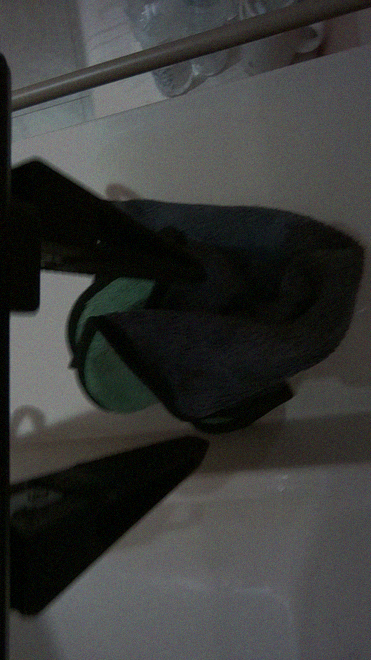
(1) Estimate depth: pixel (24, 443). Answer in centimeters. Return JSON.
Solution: {"answer_cm": 25.1}
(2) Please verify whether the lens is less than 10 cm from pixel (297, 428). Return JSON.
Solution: {"answer": false}
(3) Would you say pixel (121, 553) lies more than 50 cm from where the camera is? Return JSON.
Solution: {"answer": false}
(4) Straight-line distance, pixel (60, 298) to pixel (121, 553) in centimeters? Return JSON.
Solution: {"answer_cm": 23.0}
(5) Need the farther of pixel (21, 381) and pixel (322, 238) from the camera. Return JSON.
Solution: {"answer": "pixel (21, 381)"}
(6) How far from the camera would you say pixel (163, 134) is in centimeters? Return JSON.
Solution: {"answer_cm": 21.7}
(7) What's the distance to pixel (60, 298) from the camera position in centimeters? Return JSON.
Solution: {"answer_cm": 24.7}
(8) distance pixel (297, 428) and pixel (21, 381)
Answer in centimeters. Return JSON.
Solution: {"answer_cm": 20.4}
